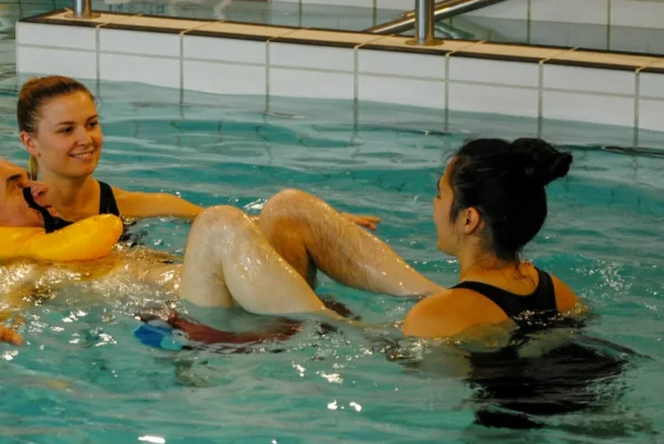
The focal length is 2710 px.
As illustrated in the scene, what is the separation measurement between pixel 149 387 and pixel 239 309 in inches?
18.6

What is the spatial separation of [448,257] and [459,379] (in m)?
2.17

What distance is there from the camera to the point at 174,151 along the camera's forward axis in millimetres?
11270

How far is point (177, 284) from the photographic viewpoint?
792cm

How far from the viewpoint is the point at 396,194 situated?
1024cm

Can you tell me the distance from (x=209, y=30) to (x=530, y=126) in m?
2.14

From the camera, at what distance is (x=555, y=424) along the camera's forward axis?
6.52 meters

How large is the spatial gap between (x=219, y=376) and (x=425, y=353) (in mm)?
582

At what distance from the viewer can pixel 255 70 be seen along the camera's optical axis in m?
12.7

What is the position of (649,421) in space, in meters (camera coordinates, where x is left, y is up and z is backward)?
(-0.77, -0.48, -6.59)

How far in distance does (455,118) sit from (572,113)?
562 mm

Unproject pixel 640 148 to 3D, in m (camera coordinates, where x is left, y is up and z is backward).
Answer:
(-1.25, 0.30, -11.08)

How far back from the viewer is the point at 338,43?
1253 cm

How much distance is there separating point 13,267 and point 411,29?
577cm

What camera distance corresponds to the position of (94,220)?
8299 millimetres

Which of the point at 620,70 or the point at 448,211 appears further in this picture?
the point at 620,70

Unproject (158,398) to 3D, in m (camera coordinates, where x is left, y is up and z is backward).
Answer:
(0.45, -0.45, -6.97)

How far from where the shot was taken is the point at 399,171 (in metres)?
10.7

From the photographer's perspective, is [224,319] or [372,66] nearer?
[224,319]

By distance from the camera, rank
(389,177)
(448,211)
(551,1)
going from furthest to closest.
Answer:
(551,1) > (389,177) > (448,211)

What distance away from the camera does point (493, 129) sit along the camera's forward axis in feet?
37.9

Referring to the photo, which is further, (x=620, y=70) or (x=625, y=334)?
(x=620, y=70)

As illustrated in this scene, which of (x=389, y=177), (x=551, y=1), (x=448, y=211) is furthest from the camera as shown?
(x=551, y=1)
